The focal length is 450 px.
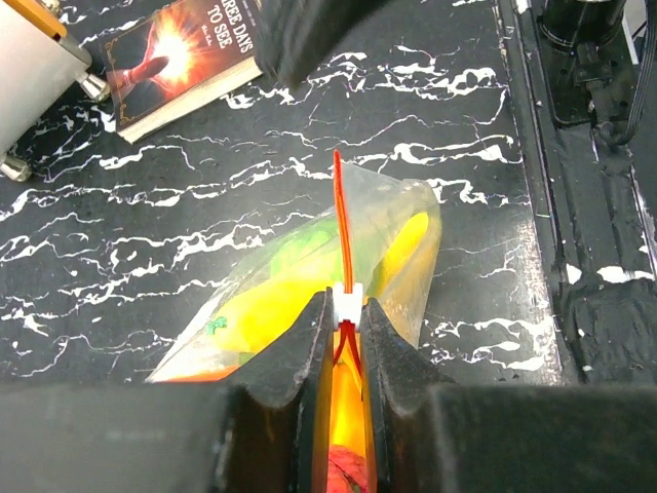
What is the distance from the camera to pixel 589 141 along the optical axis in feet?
1.171

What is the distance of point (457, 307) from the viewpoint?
35.0 centimetres

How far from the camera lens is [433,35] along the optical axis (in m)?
0.422

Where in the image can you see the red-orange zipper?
(342, 216)

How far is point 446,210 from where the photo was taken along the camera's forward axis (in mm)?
374

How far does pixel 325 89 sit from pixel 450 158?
14.3 centimetres

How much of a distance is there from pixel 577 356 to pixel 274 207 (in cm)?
28.2

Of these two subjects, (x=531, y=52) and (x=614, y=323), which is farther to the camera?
(x=531, y=52)

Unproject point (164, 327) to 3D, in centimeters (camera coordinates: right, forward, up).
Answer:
(-15.0, 41.5, -7.4)

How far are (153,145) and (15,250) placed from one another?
186 millimetres

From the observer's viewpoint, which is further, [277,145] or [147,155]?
[147,155]

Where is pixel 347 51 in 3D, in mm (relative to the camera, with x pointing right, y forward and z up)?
(20, 443, 194)

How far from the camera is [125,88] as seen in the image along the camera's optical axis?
0.491 meters

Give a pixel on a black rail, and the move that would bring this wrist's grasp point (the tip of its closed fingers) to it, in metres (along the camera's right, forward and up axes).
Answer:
(594, 205), offset (0.208, 0.194, 0.053)

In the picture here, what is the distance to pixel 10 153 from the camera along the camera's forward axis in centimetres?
49.4

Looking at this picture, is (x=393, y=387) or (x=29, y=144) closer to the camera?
(x=393, y=387)

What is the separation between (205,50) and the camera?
1.559 ft

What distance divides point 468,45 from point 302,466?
17.01 inches

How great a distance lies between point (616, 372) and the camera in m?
0.310
